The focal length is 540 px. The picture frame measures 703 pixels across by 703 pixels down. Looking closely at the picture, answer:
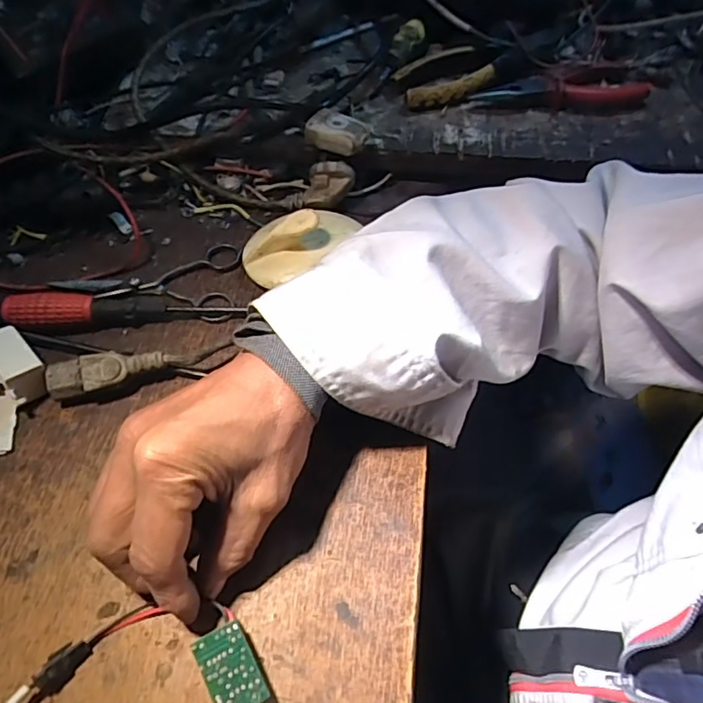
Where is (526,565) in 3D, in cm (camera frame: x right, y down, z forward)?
(16.6, 20.3, 51.0)

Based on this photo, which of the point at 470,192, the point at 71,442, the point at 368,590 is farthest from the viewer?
the point at 470,192

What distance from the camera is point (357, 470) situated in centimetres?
31.3

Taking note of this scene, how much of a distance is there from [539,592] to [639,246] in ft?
1.080

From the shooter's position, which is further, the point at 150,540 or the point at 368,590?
the point at 368,590

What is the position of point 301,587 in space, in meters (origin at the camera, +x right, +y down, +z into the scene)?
(-0.026, 0.122, 0.276)

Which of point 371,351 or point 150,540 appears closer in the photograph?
point 150,540

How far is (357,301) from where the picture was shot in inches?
10.95

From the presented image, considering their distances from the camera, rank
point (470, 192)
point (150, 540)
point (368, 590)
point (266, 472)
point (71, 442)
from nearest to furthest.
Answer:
point (150, 540) → point (266, 472) → point (368, 590) → point (71, 442) → point (470, 192)

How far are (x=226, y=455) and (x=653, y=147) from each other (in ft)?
1.345

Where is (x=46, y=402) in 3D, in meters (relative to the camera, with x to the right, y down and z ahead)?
(-0.186, 0.031, 0.327)

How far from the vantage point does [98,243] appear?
16.06 inches

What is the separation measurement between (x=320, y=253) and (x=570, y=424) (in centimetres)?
98.8

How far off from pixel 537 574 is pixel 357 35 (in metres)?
0.544

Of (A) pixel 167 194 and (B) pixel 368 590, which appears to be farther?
(A) pixel 167 194

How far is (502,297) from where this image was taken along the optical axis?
1.015ft

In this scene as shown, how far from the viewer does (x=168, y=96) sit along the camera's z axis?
1.483ft

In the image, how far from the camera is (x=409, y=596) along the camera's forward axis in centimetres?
27.5

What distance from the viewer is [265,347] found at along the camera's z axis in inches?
11.07

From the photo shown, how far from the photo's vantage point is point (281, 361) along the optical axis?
0.265m

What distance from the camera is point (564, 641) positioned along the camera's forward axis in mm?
401

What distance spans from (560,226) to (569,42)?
279mm
